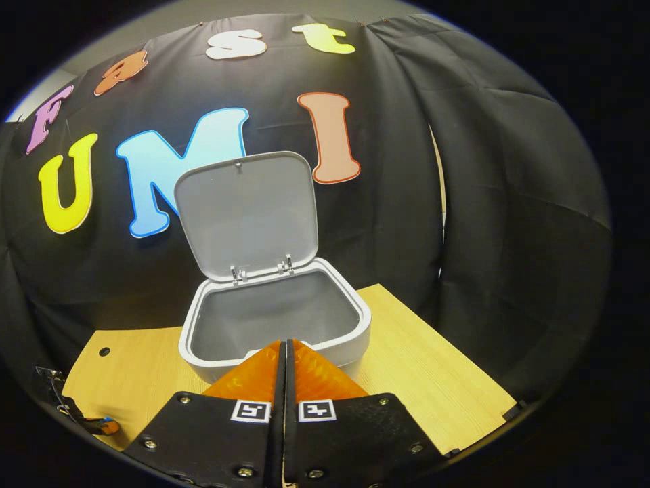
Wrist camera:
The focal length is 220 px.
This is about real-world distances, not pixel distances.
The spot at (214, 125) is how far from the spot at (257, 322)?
20.1 in
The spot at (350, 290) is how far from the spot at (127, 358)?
28.1 in
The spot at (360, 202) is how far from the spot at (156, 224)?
22.3 in
